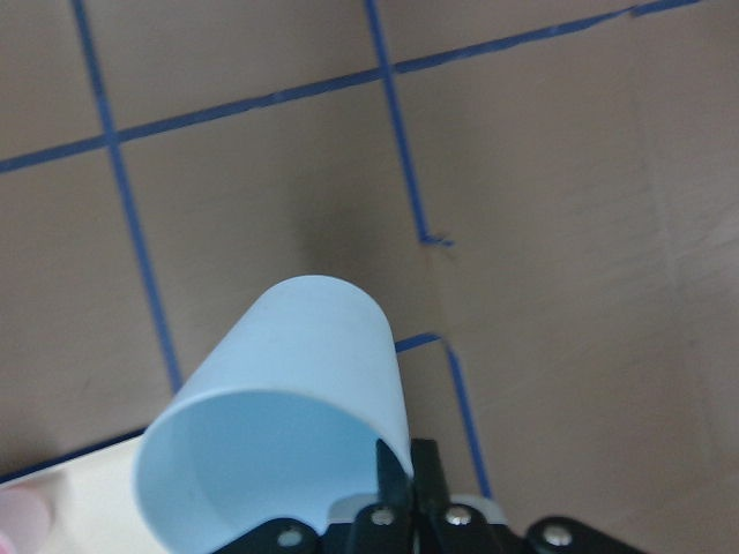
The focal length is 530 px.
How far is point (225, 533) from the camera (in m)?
0.17
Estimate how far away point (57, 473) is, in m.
0.45
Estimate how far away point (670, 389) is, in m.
0.55
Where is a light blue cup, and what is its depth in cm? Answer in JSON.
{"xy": [268, 435], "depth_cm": 19.5}
